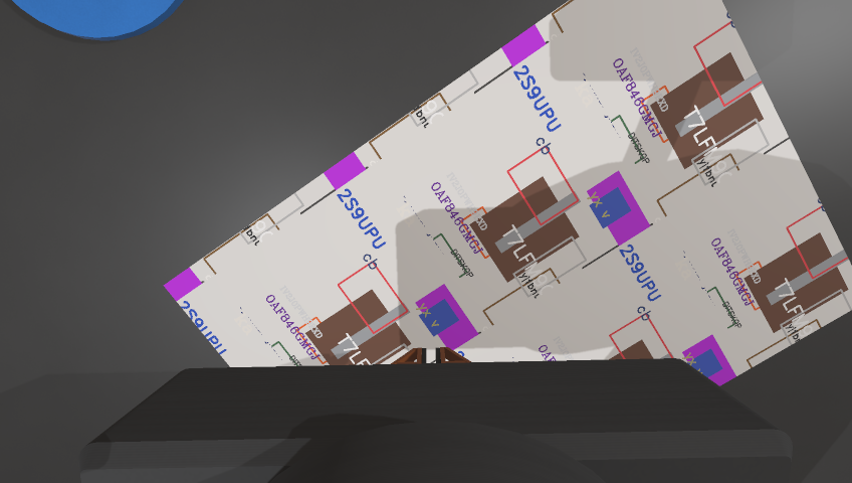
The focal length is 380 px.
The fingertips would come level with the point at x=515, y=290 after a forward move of 0.044 meters.
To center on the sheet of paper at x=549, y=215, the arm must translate right.
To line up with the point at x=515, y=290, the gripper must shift right.
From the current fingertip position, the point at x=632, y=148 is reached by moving 0.098 meters right, 0.084 meters up and 0.044 meters forward.
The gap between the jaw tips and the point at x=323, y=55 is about 0.141 meters.
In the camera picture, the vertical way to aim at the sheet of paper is up.
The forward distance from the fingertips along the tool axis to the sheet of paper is 0.044 meters.
